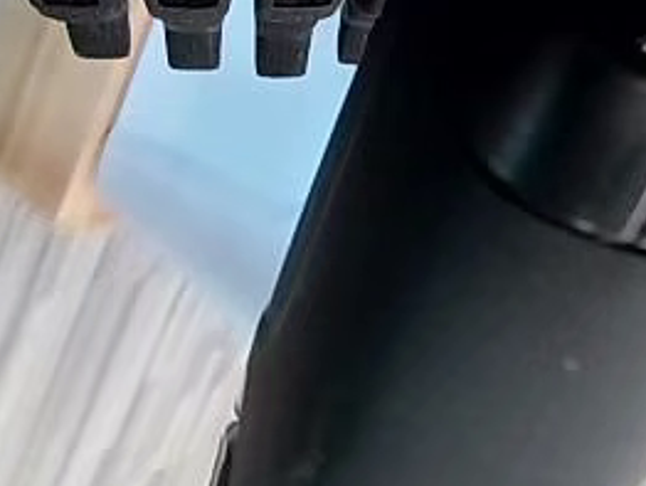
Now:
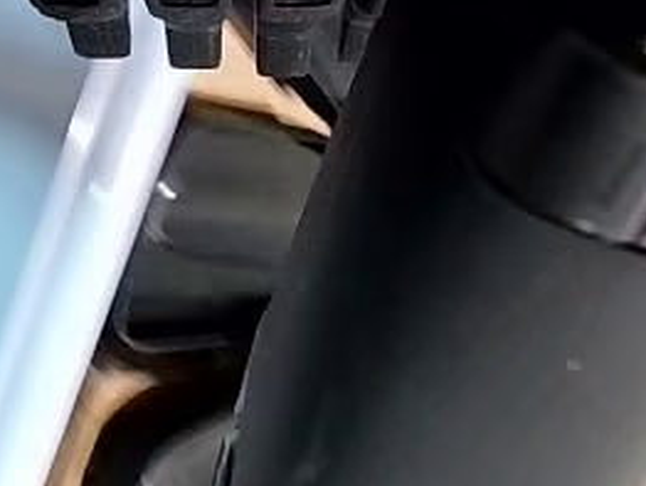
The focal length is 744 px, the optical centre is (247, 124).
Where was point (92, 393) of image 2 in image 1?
hidden
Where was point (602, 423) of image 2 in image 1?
on the gripper
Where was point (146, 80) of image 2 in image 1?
out of view
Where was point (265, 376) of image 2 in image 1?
on the gripper
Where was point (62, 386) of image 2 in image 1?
hidden
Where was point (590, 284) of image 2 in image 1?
on the gripper
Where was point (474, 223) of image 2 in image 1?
on the gripper
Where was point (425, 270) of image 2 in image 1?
on the gripper
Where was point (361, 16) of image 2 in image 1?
on the gripper
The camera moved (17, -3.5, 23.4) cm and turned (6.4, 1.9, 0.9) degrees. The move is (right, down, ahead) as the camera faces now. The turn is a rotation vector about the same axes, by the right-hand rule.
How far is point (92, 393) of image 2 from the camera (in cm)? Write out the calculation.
Match in image 1: hidden, so can't triangulate
Depth ≈ 40.0 cm
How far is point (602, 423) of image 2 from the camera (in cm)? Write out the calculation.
Match in image 1: it moves with the camera, so can't triangulate
Depth ≈ 6.6 cm
